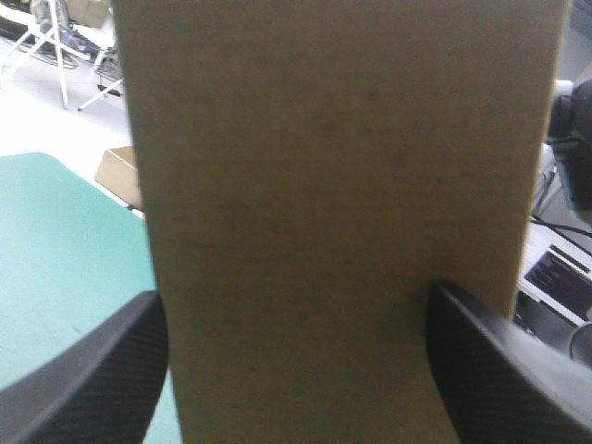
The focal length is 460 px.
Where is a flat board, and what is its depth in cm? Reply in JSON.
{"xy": [342, 203], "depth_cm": 11.2}
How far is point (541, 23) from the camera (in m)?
0.101
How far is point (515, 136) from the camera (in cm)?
10.8
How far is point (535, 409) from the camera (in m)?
0.071
